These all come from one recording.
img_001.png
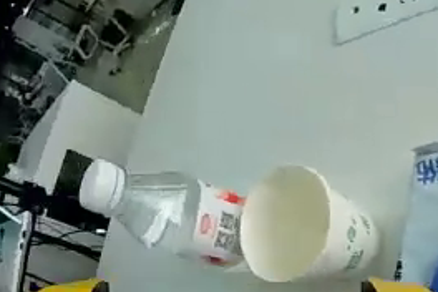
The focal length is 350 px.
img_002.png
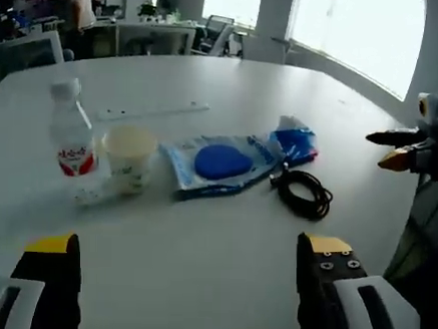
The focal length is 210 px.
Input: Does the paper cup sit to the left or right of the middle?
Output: left
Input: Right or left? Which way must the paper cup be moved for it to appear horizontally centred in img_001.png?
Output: left
